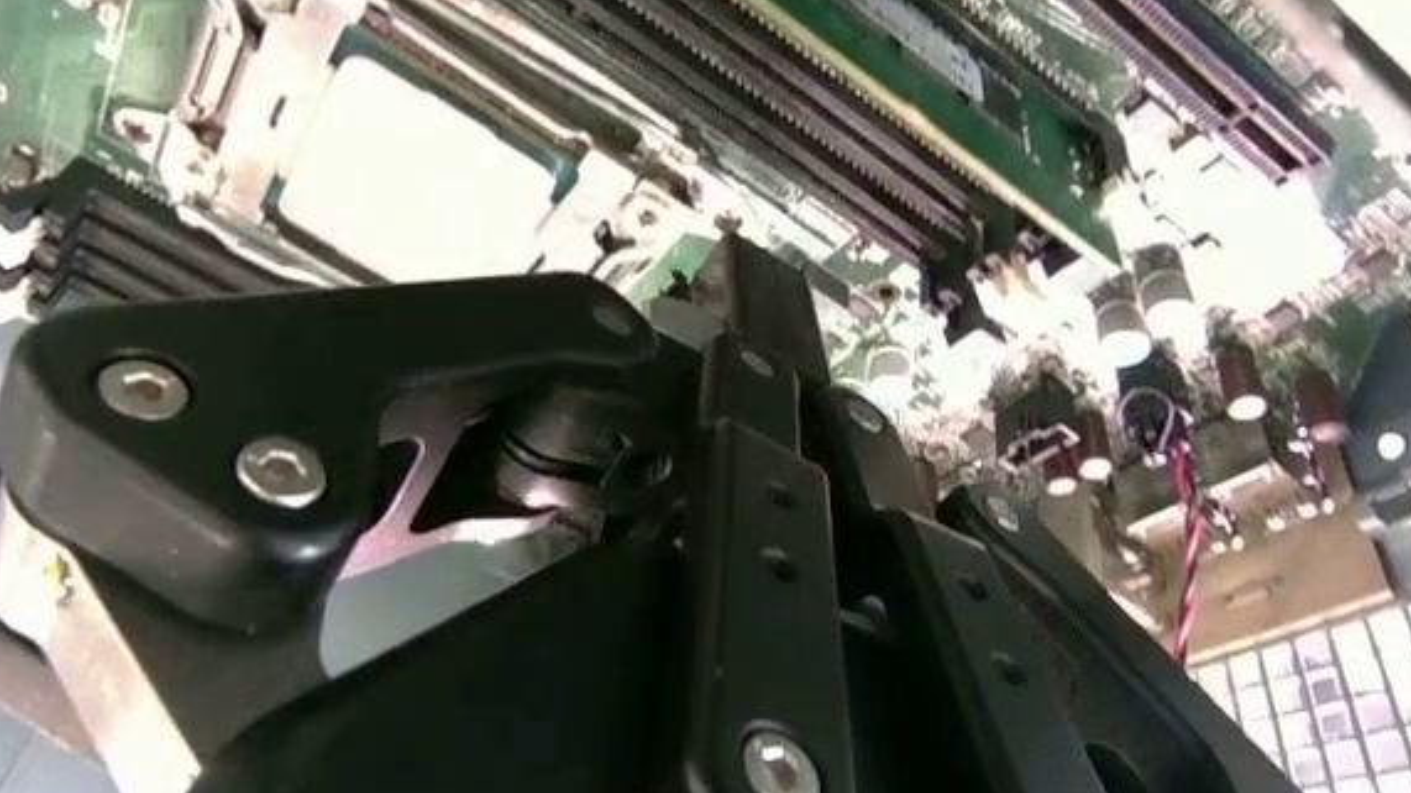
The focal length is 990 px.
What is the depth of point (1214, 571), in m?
0.188
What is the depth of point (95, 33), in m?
0.165
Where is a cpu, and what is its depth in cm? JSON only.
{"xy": [413, 171], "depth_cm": 16.4}
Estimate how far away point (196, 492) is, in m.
0.068
